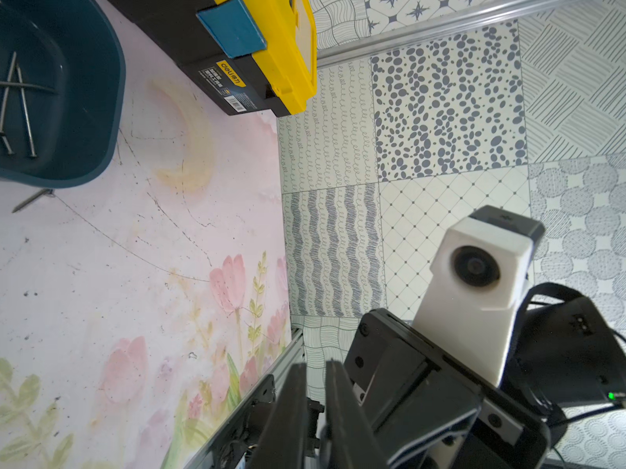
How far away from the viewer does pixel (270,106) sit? I'd say 44.1 centimetres.
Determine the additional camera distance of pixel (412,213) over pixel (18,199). Something like 46.7 centimetres.
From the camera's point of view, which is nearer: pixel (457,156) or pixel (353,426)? Looks like pixel (353,426).
